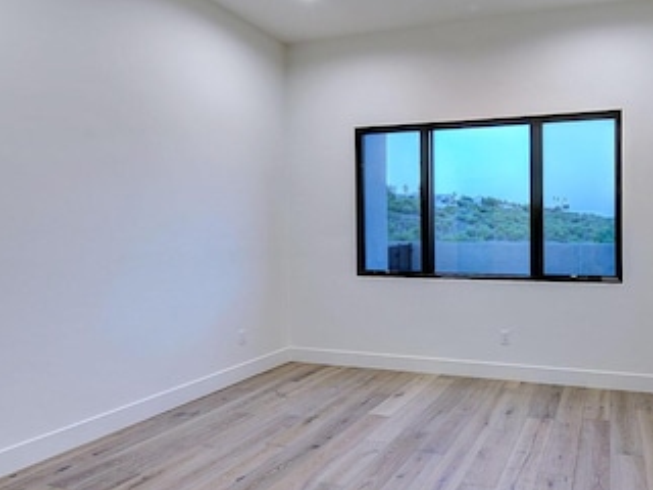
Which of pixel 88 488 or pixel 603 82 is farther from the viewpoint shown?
pixel 603 82

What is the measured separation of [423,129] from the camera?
15.0ft

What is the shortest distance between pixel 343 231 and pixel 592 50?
265 cm

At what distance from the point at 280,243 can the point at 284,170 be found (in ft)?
2.32

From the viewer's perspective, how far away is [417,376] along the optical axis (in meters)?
4.45

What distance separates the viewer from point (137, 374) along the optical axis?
383cm

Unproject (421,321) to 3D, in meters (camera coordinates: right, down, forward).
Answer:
(0.88, 0.68, 4.58)

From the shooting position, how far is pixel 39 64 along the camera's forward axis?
3275 millimetres

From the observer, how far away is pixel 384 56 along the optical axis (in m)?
4.67

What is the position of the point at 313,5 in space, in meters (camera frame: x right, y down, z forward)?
(-0.06, -1.91, 4.22)

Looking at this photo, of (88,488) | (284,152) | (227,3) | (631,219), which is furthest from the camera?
(284,152)

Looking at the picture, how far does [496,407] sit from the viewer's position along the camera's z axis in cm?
356

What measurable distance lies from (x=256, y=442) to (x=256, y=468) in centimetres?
36

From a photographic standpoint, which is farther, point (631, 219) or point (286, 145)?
point (286, 145)

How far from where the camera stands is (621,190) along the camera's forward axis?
3.69 metres

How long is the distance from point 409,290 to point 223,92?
227cm

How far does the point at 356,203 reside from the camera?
191 inches

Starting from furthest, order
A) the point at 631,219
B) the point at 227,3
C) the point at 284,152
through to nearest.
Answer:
the point at 284,152, the point at 227,3, the point at 631,219

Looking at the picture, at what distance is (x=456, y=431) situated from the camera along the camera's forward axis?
10.5ft

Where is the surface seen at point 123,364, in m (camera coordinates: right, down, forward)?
(-1.24, 0.77, 3.74)

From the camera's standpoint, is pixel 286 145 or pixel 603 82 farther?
pixel 286 145

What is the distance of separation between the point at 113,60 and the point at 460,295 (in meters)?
3.05

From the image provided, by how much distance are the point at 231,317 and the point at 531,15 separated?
352cm
